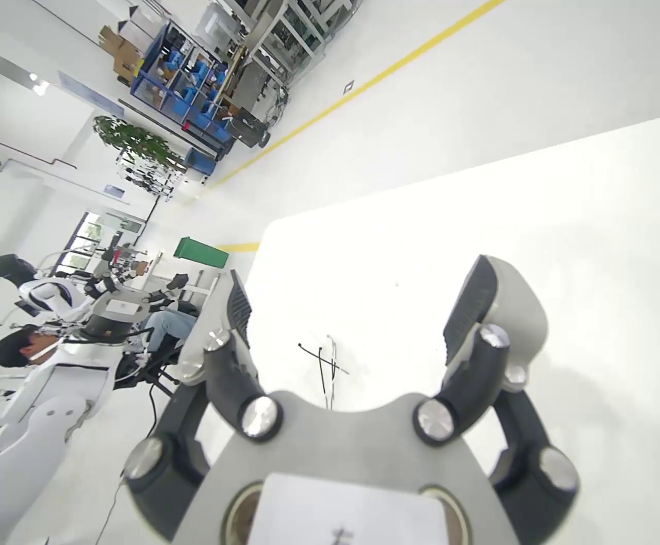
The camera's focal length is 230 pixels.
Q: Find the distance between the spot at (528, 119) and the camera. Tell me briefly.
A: About 3 ft.
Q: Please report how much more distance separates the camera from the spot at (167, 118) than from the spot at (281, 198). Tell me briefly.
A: Approximately 6 ft.
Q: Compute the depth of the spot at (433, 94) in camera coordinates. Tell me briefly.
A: 5 ft or so.
